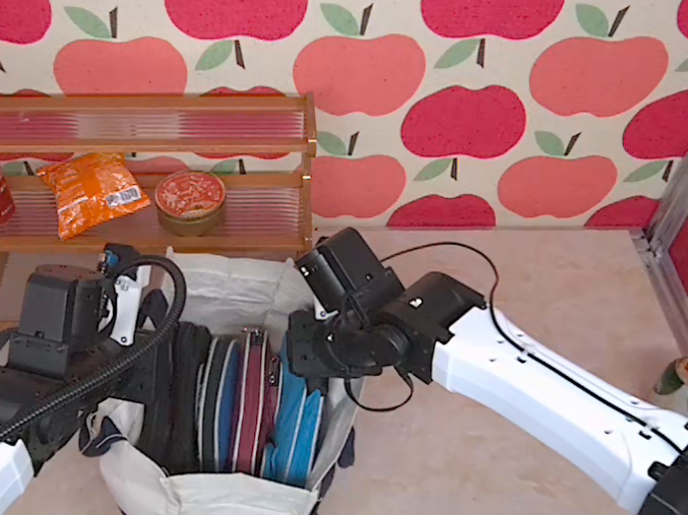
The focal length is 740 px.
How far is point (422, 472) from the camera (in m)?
0.966
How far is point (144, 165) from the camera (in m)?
1.175
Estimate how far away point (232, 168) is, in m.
1.183
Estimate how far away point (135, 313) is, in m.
0.705
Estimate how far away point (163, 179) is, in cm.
102.9
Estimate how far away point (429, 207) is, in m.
1.240
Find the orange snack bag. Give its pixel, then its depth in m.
(91, 190), 1.006 m
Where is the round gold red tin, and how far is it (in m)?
(186, 202), 1.006 m
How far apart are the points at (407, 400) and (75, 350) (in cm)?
30.6
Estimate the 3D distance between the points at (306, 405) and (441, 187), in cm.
57.1
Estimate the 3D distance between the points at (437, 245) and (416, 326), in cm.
18.6
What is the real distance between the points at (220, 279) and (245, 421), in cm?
16.5
